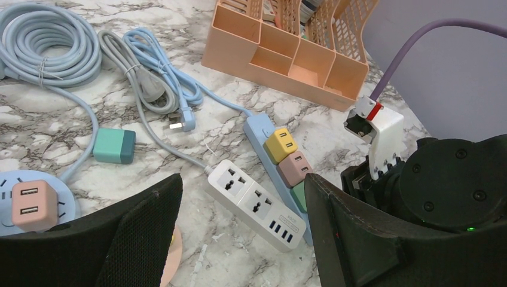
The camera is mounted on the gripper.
Suppose a detector swapped the horizontal pixel positions of the teal plug and the white power strip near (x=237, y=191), with x growing rightward. Would the x-value it gives the white power strip be too small or too large?
too small
If the photo were rotated 90 degrees clockwise, which would be further left: the round blue socket or the teal plug?
the round blue socket
Using only one horizontal arrow key, which one, right or left, walks a crosshair from the teal plug onto the white power strip?
right
To tow the round blue socket toward the nearer side edge of the picture, do you pull it left?
yes
Which is nearer to bumping into the bottom border of the picture: the white power strip or the teal plug?
the white power strip
